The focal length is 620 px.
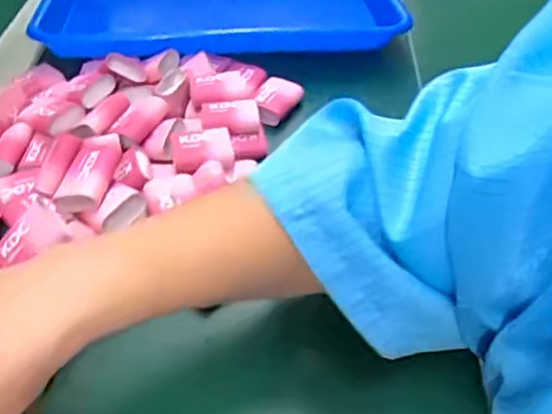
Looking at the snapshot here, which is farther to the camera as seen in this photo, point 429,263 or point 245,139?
point 245,139

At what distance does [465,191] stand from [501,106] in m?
0.038

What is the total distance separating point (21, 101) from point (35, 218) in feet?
0.504

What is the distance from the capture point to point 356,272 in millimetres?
294

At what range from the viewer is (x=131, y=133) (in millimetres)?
436

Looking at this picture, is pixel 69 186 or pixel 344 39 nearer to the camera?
pixel 69 186

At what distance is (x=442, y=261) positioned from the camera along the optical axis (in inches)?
11.82

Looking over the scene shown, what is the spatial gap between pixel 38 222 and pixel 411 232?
0.212 metres

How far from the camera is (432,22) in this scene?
1.192 meters

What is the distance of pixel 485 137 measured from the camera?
264 millimetres

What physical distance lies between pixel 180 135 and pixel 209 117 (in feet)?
0.114

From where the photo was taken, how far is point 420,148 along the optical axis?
31.1 centimetres

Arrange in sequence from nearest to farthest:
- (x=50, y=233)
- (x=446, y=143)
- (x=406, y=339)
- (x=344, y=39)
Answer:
(x=446, y=143), (x=406, y=339), (x=50, y=233), (x=344, y=39)

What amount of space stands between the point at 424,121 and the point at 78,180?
206mm

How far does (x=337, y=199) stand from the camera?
11.57 inches

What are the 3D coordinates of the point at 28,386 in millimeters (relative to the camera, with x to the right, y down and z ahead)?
(-103, 75, 255)

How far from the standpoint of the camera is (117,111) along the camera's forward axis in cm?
45.2

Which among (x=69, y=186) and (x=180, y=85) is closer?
(x=69, y=186)

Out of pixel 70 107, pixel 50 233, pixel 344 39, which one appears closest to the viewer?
pixel 50 233

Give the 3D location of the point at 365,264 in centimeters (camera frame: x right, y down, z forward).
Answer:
(4.1, 2.6, 29.3)

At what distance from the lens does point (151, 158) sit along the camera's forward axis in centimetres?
44.1

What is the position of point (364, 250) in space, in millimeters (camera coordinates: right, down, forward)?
(40, 20, 290)

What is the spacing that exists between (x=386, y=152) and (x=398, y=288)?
65 millimetres
